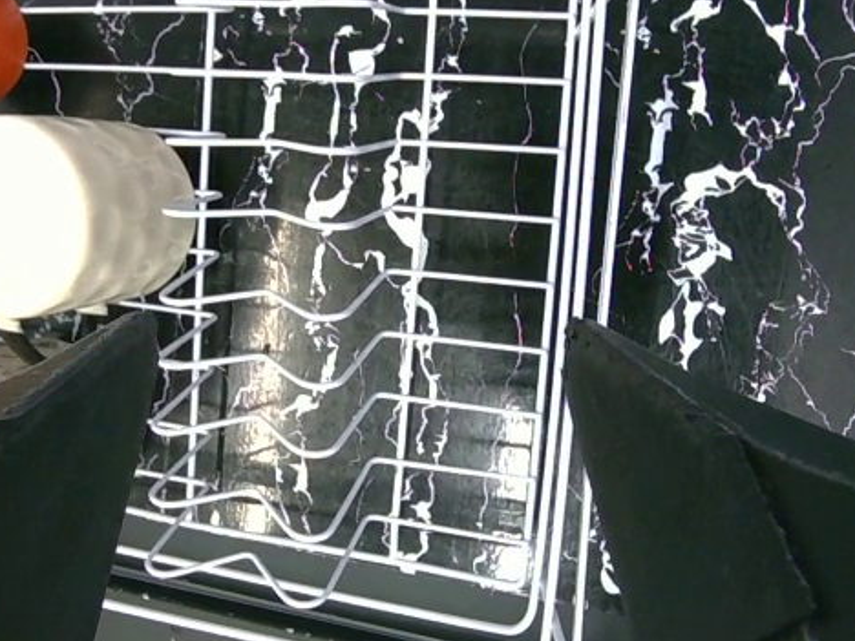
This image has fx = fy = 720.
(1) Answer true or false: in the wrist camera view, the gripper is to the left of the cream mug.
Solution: false
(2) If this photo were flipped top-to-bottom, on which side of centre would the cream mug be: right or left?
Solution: left
